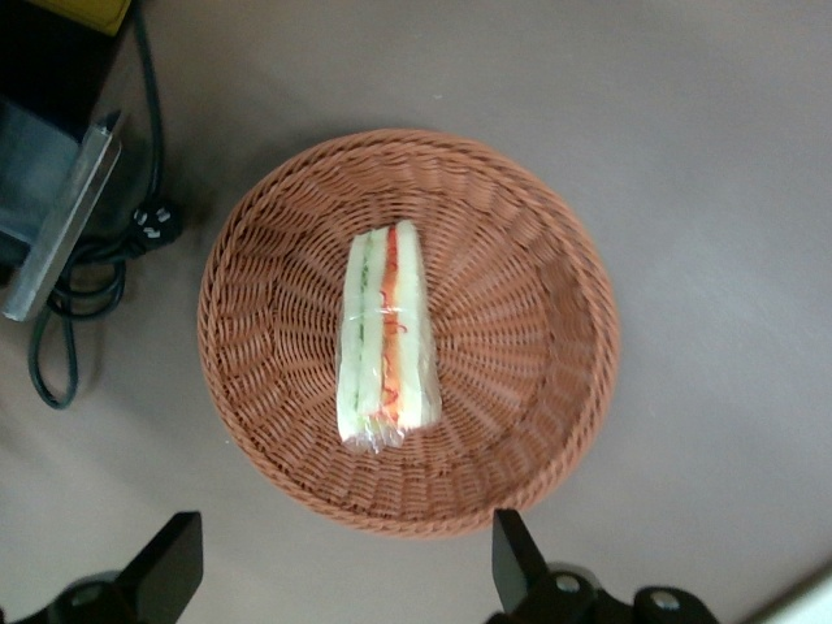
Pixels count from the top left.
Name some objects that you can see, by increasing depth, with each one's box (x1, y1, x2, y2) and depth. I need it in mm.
wrapped sandwich: [337, 221, 441, 452], 286 mm
brown wicker basket: [199, 130, 619, 537], 372 mm
black power cable: [29, 0, 182, 410], 377 mm

